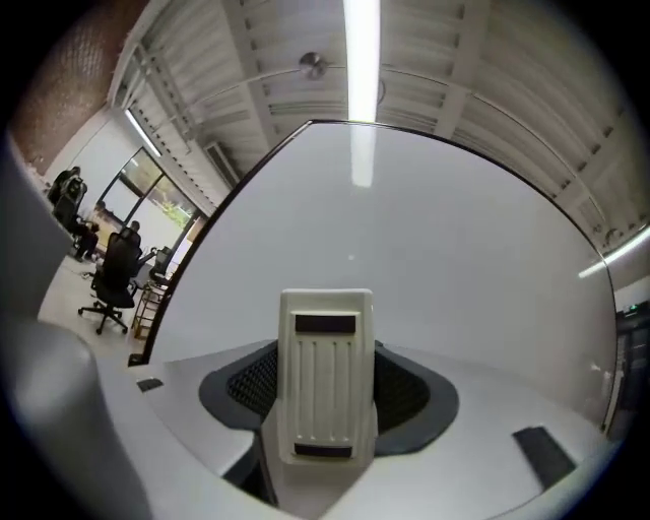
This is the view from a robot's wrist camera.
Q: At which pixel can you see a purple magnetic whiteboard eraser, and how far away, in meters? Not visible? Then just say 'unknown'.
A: unknown
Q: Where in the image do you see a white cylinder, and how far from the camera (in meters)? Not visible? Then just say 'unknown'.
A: unknown
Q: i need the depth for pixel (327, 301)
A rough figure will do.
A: 0.09 m
